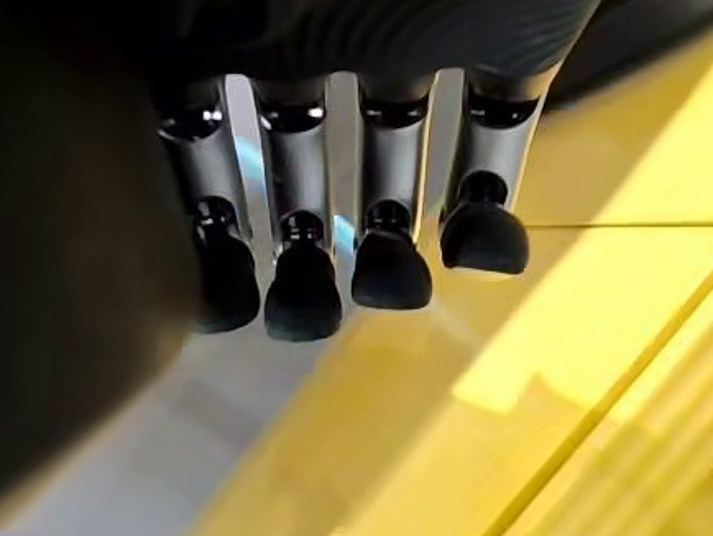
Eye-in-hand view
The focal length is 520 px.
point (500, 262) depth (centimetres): 12
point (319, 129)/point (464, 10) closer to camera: point (464, 10)
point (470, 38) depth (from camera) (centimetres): 7
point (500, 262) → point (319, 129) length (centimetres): 5
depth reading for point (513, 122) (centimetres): 12
